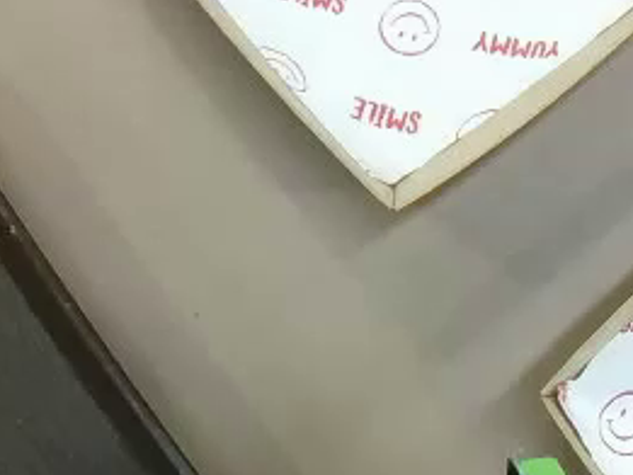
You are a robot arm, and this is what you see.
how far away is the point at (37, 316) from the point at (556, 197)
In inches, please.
6.1 inches.
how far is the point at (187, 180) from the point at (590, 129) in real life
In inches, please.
4.7 inches.
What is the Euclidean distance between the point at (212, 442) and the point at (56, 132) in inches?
4.1 inches.
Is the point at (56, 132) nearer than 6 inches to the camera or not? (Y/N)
N.
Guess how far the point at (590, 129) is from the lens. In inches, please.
9.7 inches.
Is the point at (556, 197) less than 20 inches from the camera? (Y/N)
Y.
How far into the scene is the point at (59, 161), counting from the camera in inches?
10.0 inches.
